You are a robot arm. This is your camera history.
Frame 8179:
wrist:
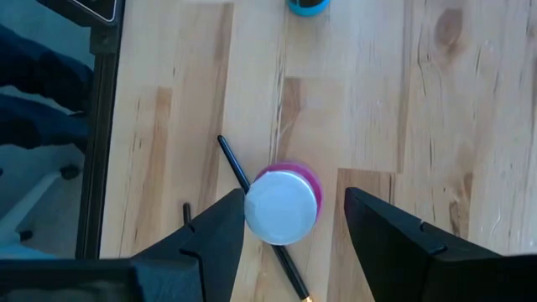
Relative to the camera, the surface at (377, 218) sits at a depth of 0.078 m.
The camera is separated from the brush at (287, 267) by 0.192 m.
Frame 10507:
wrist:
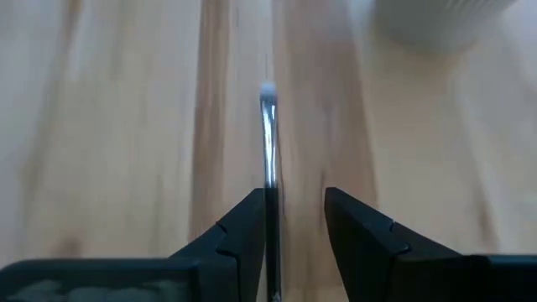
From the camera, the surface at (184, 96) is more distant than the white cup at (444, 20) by 0.029 m.
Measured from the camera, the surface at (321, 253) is 0.118 m away.
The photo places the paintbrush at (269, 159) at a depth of 0.133 m.
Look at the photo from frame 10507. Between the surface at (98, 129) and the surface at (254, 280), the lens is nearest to the surface at (254, 280).
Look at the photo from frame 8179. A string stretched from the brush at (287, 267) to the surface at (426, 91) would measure 0.156 m.
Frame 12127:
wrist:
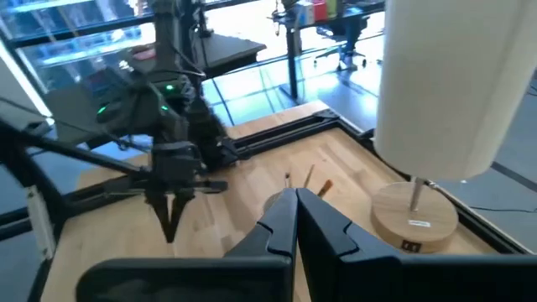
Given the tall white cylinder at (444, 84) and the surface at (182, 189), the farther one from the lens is the surface at (182, 189).
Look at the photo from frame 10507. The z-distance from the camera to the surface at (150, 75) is 0.160 m.
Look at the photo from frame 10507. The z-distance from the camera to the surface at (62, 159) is 0.153 m.
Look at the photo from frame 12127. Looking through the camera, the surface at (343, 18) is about 2.476 m away.
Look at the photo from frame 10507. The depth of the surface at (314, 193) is 0.125 m.
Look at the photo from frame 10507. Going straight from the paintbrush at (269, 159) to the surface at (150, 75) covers 0.090 m.
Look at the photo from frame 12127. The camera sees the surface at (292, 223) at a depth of 0.072 m.
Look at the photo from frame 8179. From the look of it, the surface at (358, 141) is 0.192 m from the camera.
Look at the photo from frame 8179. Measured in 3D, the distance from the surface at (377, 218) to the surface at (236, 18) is 0.188 m.
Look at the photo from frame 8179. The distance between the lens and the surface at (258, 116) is 0.203 m.
